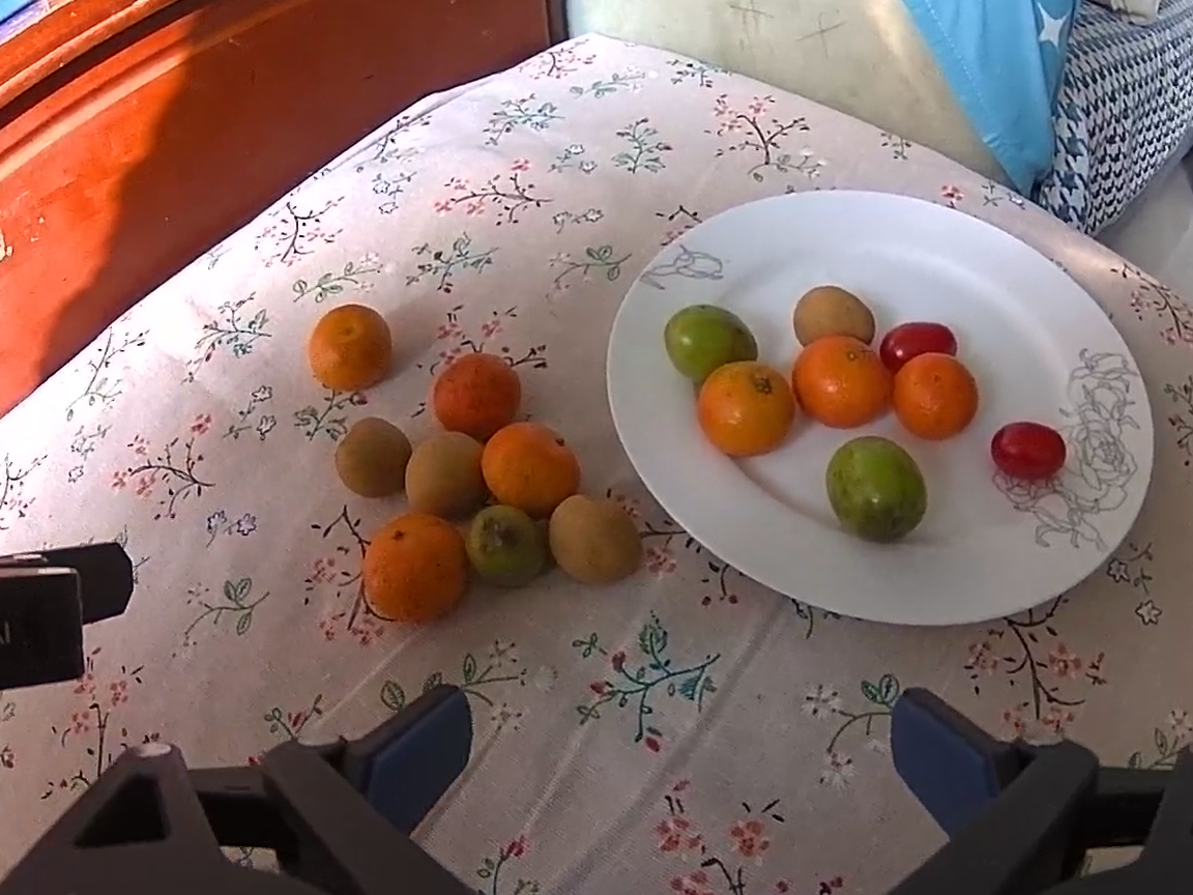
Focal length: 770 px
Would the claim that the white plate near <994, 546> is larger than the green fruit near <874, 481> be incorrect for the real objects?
no

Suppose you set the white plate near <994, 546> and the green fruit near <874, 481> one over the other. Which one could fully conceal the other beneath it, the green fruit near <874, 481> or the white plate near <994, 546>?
the white plate

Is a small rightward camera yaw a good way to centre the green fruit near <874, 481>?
yes

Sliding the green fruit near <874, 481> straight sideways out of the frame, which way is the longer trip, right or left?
left

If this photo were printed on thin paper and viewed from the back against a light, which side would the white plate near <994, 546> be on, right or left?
left

